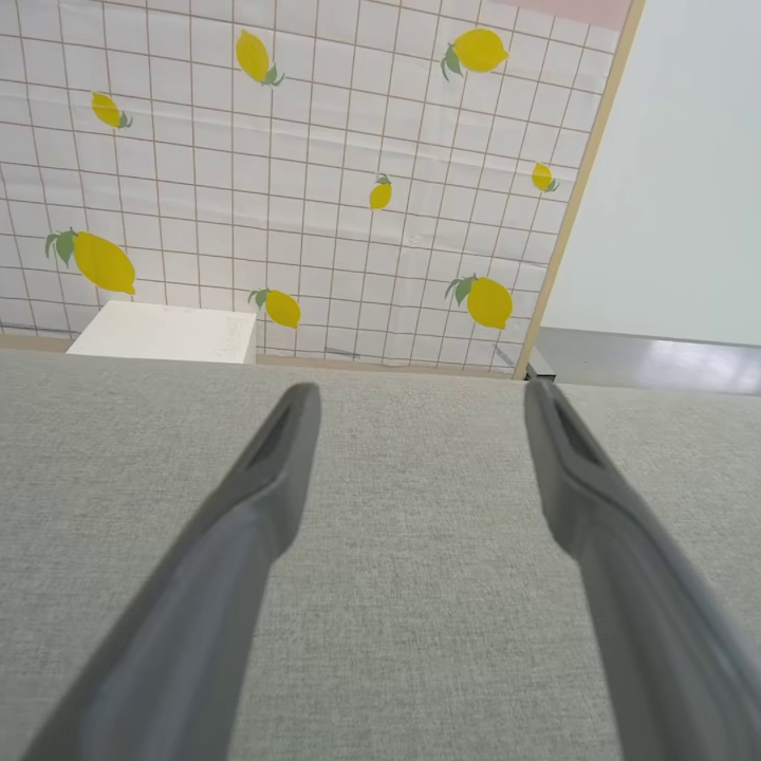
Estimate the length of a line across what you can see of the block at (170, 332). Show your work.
Real size ≈ 23.0 cm
Edges: (85, 326), (253, 338)
Size in the image = √((253 - 85)² + (338 - 326)²) = 168 px
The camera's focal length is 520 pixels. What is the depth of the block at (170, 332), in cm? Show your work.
Distance from the camera = focal length × real size / size in the image = 520 × 23.0 / 168 = 71.2 cm
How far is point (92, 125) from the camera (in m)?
0.64
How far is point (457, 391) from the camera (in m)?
0.33
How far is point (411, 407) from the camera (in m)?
0.31
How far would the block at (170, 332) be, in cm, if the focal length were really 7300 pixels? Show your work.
Distance from the camera = focal length × real size / size in the image = 7300 × 23.0 / 168 = 999.4 cm
